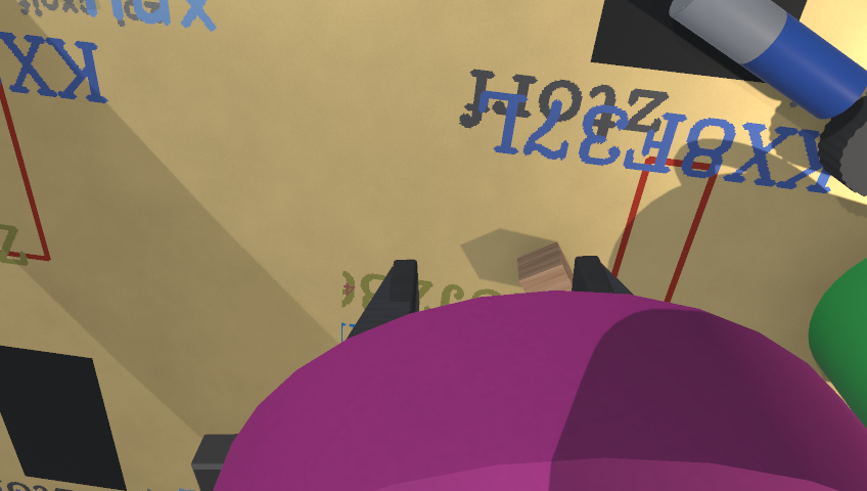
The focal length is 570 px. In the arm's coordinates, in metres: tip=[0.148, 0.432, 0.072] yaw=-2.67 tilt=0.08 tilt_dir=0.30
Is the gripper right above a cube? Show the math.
Cube: at (545, 270)
Where the gripper would land: (494, 123)
Gap right in the picture ≈ 0.022 m
Gap up in the picture ≈ -0.060 m
Picture right, in the arm's axes = (cos(yaw), sin(yaw)) = (cos(-2.67), sin(-2.67)) = (-0.891, -0.454)
Picture up, in the arm's axes = (-sin(yaw), cos(yaw)) = (0.454, -0.891)
Move = gap right × picture right + gap up × picture up = 0.022 × (-0.891, -0.454) + (-0.060) × (0.454, -0.891) = (-0.047, 0.043) m
Target = tip + move = (0.148, 0.432) + (-0.047, 0.043) = (0.101, 0.475) m
Distance to move = √((-0.047)² + 0.043²) = 0.064 m
Lined up (within 0.02 m)? 0.064 ≥ 0.02, so no
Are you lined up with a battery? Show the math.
Battery: at (777, 51)
Where the gripper would land: (494, 123)
Gap right in the picture ≈ 0.095 m
Gap up in the picture ≈ 0.030 m
Picture right, in the arm's axes = (cos(yaw), sin(yaw)) = (cos(-2.67), sin(-2.67)) = (-0.891, -0.454)
Picture up, in the arm's axes = (-sin(yaw), cos(yaw)) = (0.454, -0.891)
Move = gap right × picture right + gap up × picture up = 0.095 × (-0.891, -0.454) + 0.030 × (0.454, -0.891) = (-0.071, -0.070) m
Target = tip + move = (0.148, 0.432) + (-0.071, -0.070) = (0.077, 0.362) m
Distance to move = √((-0.071)² + (-0.070)²) = 0.100 m
Lined up (within 0.02 m)? 0.100 ≥ 0.02, so no
